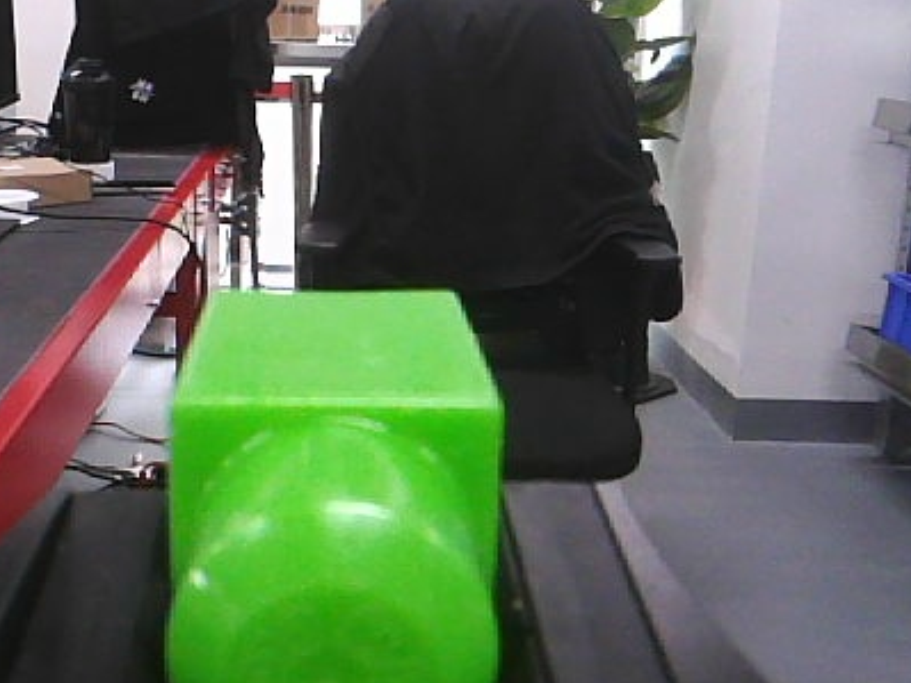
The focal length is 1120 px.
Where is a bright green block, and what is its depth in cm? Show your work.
Pixel: (334, 455)
Opposite edges: (171, 562), (493, 569)
Apparent size = sqrt((493 - 171)^2 + (569 - 562)^2) = 322 px
True size ≈ 2.6 cm
Distance from the camera = focal length * true size / apparent size = 1120 * 2.6 / 322 = 9.0 cm
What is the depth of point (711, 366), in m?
2.985
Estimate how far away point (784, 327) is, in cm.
280.3
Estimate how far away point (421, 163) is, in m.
2.076
